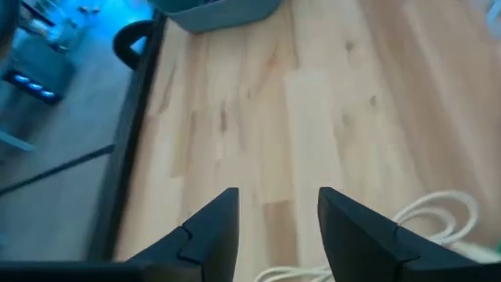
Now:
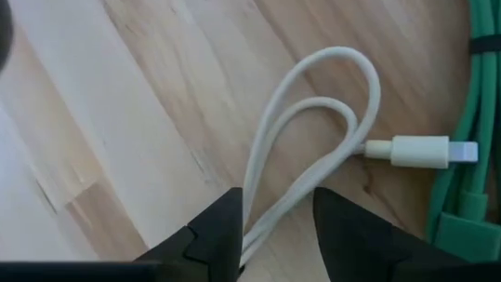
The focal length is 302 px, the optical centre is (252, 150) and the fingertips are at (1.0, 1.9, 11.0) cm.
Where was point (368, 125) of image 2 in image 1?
[460, 233]
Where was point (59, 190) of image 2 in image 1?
[264, 196]
